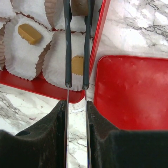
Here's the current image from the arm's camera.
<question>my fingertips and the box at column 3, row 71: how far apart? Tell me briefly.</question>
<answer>It's 15.7 centimetres.</answer>
